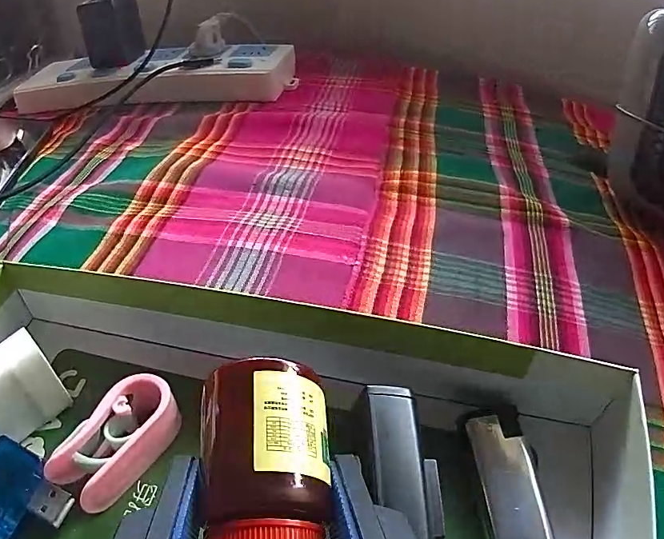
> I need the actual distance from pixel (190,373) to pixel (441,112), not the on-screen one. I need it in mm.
roughly 272 mm
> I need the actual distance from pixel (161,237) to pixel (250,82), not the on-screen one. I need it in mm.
roughly 170 mm
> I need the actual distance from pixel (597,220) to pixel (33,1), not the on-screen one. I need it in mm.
roughly 642 mm
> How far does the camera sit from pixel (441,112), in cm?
roughly 34.9 cm
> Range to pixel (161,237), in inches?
roughly 9.1 in
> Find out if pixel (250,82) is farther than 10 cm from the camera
yes
